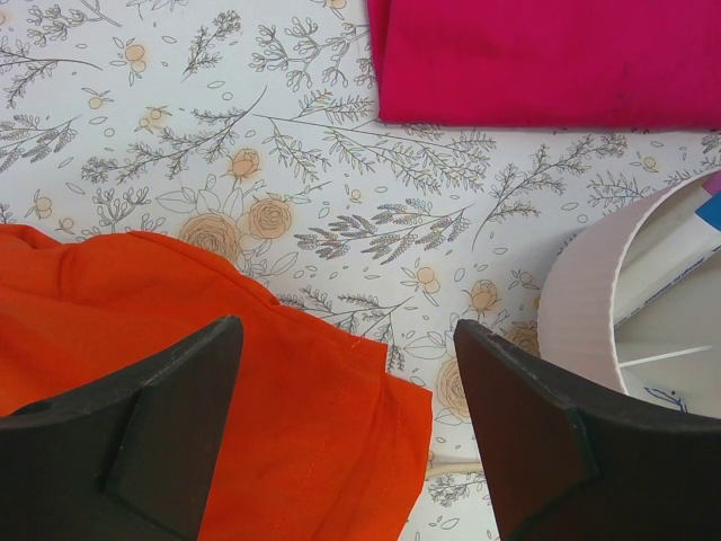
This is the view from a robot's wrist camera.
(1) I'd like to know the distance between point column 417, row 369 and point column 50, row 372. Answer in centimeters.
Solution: That's roughly 19.7 cm.
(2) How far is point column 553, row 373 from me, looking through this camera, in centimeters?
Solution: It's 9.5 cm away.
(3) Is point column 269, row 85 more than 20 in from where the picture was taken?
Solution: No
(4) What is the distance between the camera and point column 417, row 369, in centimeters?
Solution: Estimated at 26.9 cm.
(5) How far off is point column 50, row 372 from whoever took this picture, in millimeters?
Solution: 219 mm or so.
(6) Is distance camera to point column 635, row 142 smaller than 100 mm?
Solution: No
